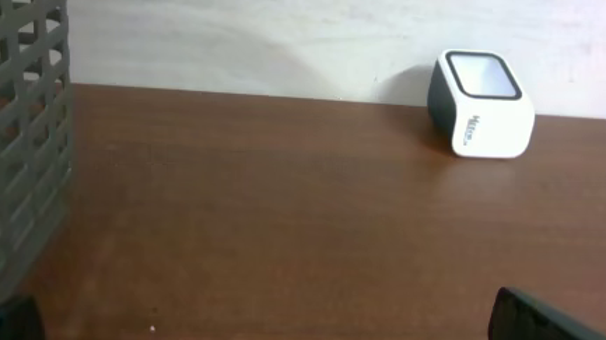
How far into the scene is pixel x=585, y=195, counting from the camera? 19.5 in
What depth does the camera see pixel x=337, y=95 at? 25.0 in
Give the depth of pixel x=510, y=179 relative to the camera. 19.8 in
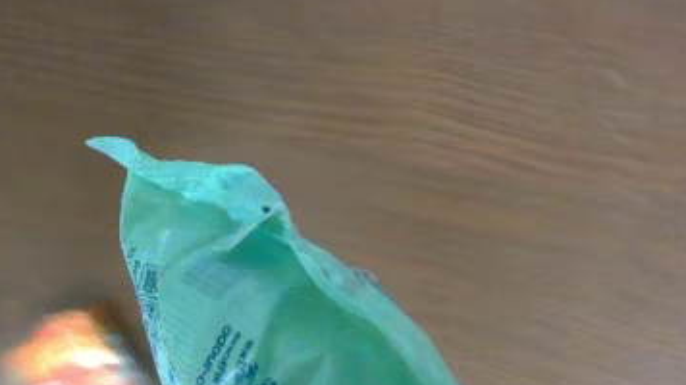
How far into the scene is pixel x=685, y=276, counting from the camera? 11.4 in
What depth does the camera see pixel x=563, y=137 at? 12.2 in
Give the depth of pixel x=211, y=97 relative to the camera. 14.5 in
